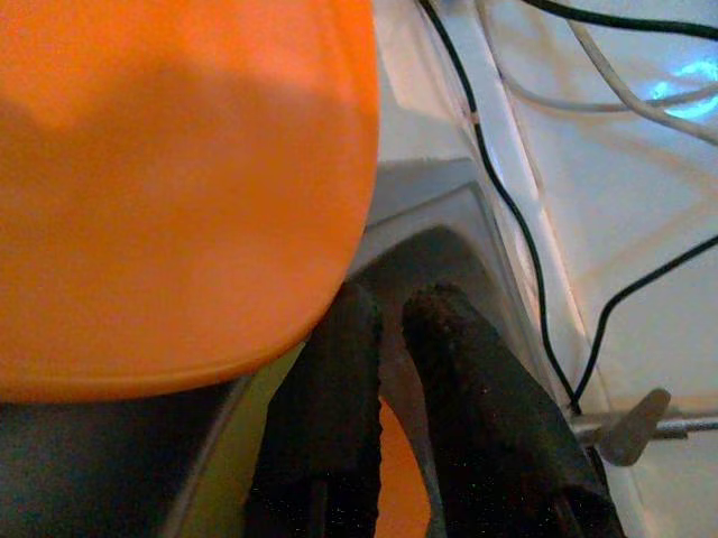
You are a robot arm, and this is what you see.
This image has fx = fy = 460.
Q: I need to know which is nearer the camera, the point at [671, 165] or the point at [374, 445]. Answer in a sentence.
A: Between the point at [671, 165] and the point at [374, 445], the lens is nearest to the point at [374, 445].
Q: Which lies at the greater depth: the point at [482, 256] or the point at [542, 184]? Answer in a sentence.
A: Of the point at [482, 256] and the point at [542, 184], the more remote from the camera is the point at [542, 184].
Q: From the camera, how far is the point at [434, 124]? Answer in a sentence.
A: Seen from the camera, the point at [434, 124] lies at a depth of 12.8 inches.
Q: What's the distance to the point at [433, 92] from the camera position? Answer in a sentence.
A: The camera is separated from the point at [433, 92] by 13.3 inches.
